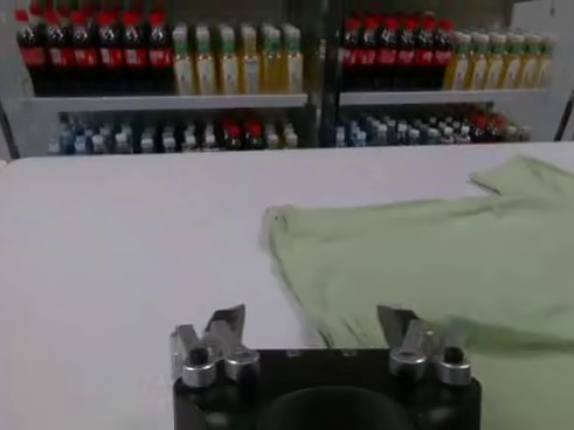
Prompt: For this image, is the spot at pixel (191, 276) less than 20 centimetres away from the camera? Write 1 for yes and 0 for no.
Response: 0

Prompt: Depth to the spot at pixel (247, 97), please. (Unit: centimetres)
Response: Approx. 129.0 centimetres

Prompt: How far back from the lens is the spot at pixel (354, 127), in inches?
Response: Approx. 60.2 inches

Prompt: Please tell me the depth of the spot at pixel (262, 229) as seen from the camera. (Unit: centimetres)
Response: Approx. 45.2 centimetres

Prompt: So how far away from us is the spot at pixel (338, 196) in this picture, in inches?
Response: Approx. 21.0 inches

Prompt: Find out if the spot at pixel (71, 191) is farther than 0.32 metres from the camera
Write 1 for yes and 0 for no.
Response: 1

